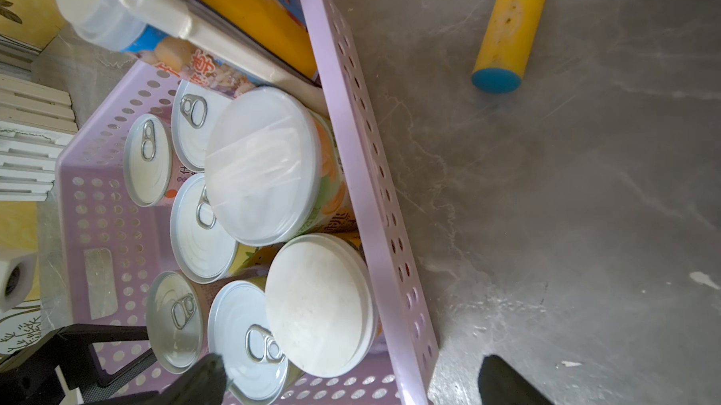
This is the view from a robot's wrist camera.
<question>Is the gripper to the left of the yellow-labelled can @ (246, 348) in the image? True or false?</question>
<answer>False</answer>
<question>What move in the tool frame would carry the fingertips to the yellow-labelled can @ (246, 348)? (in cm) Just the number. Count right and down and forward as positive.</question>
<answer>-6.6, 6.4, 5.9</answer>
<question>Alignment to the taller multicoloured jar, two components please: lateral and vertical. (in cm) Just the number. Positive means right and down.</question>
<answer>-7.2, -9.1</answer>
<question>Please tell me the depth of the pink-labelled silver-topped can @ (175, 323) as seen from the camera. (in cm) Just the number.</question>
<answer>22.3</answer>
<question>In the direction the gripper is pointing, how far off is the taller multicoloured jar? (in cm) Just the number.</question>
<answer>7.2</answer>
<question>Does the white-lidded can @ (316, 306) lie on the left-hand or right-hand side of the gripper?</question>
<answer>left</answer>
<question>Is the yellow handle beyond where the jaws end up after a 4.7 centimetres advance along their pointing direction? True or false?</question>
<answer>True</answer>
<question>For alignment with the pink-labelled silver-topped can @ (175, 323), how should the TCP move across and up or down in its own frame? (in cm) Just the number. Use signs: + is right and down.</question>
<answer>-14.2, 8.6</answer>
